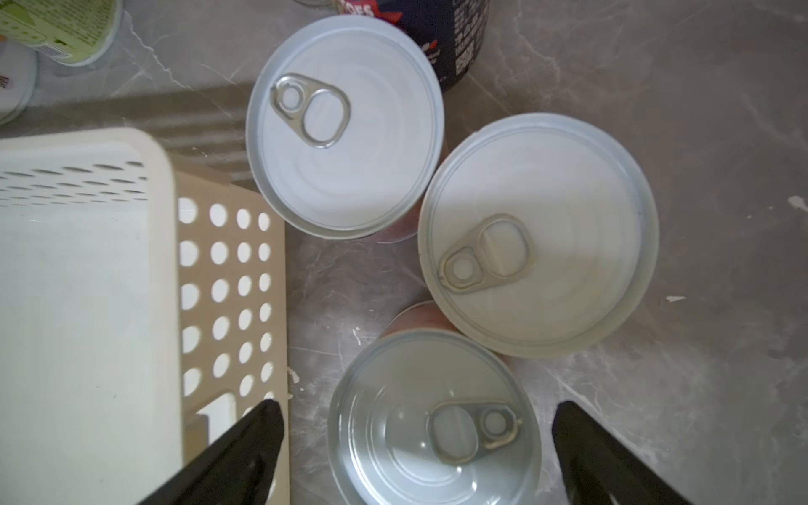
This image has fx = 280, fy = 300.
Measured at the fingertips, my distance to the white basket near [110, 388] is 235mm.
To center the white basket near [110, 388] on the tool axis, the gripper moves 210mm left and 77mm down.
